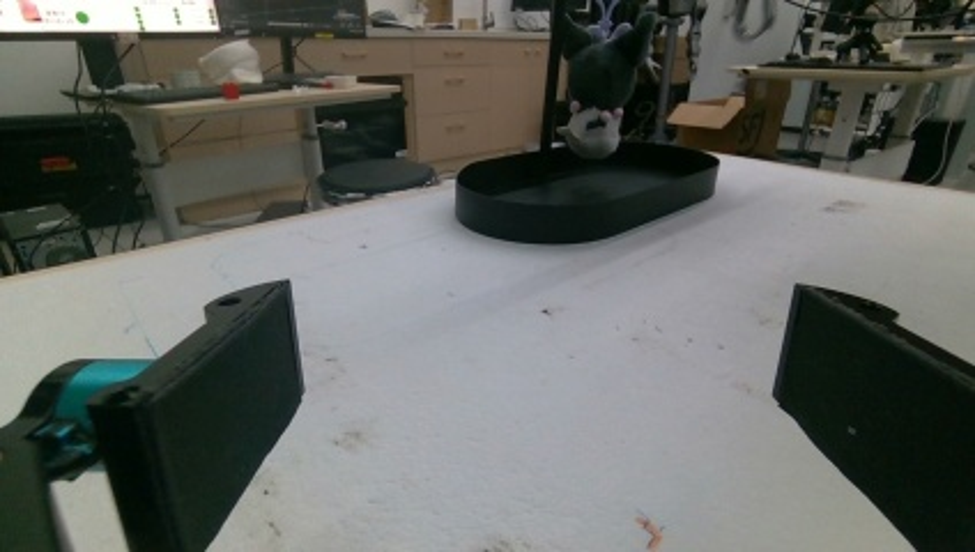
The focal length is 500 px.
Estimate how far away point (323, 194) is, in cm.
127.4
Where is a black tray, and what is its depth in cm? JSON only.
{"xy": [553, 189], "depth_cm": 49.9}
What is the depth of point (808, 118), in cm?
313.8
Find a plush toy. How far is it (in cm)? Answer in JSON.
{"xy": [603, 58], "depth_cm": 44.4}
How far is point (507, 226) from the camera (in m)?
0.367
